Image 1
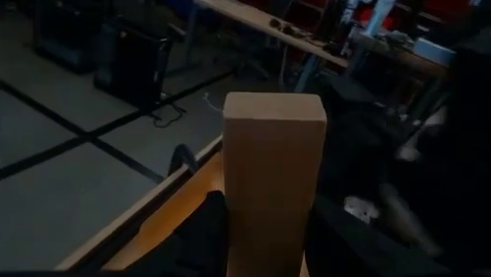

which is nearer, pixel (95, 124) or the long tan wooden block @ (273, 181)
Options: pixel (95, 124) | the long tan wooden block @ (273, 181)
the long tan wooden block @ (273, 181)
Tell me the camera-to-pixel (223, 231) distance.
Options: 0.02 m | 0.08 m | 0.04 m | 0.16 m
0.08 m
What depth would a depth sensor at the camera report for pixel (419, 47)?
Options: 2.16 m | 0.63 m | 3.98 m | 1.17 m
2.16 m
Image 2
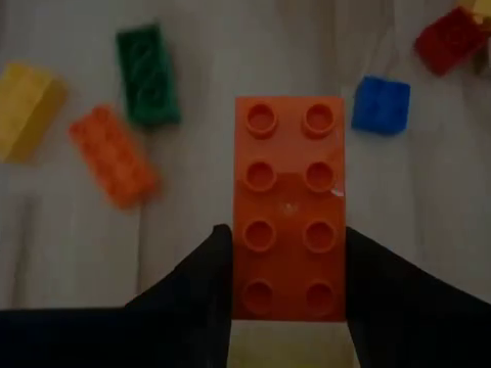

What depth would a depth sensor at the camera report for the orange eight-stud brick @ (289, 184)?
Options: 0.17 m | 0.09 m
0.09 m
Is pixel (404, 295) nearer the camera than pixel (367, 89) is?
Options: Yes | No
Yes
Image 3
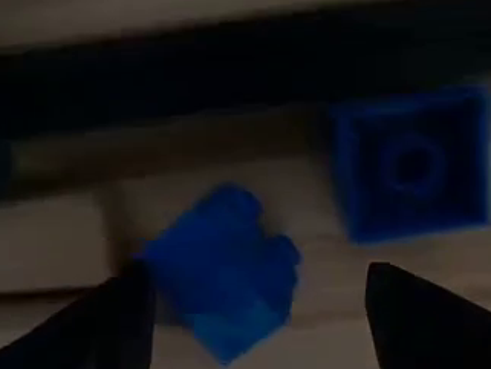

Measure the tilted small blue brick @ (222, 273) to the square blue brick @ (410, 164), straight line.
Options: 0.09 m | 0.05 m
0.05 m
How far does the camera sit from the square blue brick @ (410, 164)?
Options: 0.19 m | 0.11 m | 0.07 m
0.11 m
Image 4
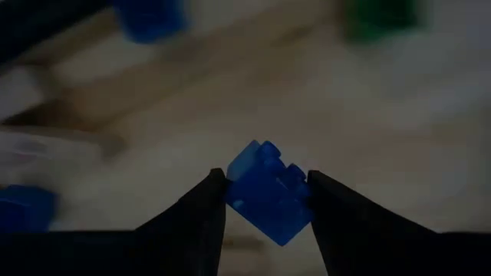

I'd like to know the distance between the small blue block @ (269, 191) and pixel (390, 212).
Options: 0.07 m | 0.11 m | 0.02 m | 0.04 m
0.04 m
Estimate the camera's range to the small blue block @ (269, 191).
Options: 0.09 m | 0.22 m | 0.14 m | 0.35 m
0.09 m
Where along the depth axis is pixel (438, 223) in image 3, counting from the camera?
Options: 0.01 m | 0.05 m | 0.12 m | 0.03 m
0.12 m
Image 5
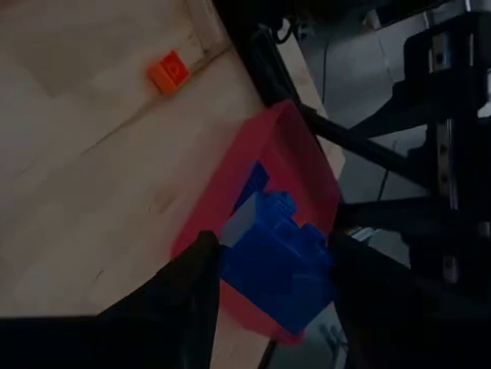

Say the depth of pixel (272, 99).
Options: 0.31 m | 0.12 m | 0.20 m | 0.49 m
0.49 m
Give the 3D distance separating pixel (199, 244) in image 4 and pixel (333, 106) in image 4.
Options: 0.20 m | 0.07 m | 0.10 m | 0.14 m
0.14 m
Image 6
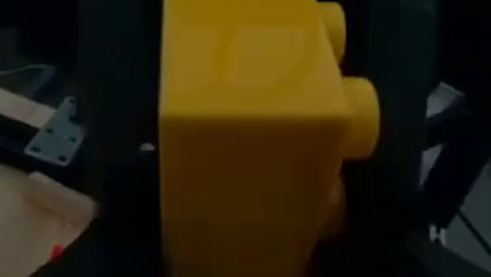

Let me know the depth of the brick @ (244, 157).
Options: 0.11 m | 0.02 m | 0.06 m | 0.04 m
0.06 m
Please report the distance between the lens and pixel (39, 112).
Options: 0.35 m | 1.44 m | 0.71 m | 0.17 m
0.71 m
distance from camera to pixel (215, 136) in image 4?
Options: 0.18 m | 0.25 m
0.18 m
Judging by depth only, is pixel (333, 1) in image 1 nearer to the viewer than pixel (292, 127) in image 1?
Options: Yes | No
No
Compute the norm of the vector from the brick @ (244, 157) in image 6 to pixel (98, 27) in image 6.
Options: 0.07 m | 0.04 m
0.04 m
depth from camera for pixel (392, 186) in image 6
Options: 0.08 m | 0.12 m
0.08 m
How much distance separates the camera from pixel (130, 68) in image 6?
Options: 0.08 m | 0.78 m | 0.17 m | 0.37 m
0.08 m
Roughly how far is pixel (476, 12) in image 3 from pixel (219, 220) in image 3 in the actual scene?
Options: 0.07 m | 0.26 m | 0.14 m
0.07 m
